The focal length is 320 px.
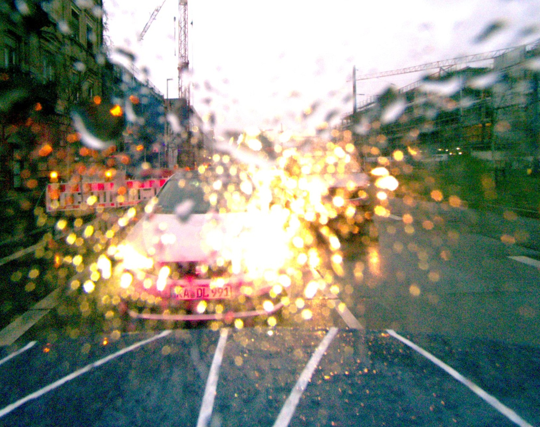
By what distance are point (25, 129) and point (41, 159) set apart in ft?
5.28

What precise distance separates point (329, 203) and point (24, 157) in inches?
581

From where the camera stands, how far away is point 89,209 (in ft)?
32.9

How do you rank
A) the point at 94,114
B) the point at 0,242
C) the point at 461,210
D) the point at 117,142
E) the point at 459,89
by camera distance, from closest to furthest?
the point at 0,242 < the point at 461,210 < the point at 94,114 < the point at 117,142 < the point at 459,89

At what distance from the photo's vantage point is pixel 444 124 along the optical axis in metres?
73.8

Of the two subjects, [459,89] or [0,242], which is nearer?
[0,242]

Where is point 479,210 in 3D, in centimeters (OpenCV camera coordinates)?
(571, -19, 996)

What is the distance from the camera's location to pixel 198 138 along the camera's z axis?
3466 cm

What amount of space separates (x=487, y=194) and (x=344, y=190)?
937 centimetres

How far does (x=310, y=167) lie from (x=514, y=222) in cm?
521

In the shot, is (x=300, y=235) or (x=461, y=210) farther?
(x=461, y=210)

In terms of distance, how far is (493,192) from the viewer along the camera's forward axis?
46.0 feet

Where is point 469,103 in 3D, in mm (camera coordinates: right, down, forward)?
(37949, -21903, 65876)

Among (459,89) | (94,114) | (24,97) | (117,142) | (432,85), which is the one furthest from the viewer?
(432,85)

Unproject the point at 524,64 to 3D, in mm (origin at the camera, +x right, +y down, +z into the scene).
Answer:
(38030, -22988, 51849)

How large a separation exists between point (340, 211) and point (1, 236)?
812 centimetres

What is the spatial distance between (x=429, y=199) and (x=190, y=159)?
1062 inches

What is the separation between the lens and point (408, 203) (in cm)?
1247

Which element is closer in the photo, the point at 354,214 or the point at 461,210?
the point at 354,214

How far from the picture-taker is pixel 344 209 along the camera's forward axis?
7763 mm

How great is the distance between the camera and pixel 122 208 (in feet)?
34.8

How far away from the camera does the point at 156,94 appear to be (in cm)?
3213

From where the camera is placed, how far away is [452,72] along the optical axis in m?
68.3
